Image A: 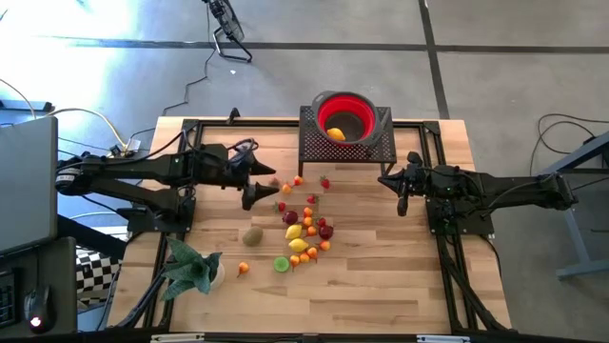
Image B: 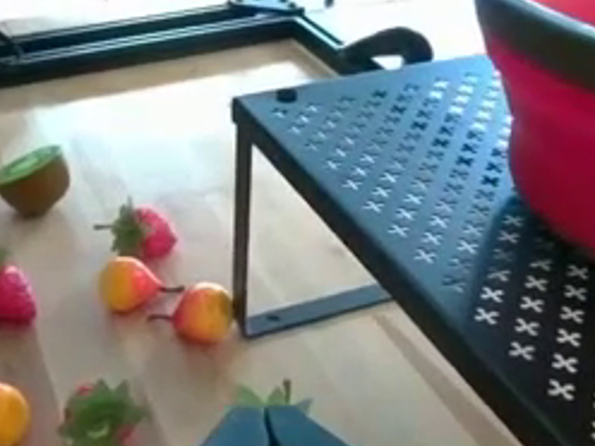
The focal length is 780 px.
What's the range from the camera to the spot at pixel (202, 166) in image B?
About 57.6 centimeters from the camera.
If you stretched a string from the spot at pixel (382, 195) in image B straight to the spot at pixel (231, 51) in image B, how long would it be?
Somewhere around 50.9 centimeters.
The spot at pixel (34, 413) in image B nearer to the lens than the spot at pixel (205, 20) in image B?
Yes.
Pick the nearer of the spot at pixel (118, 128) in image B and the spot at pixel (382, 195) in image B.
That's the spot at pixel (382, 195) in image B.
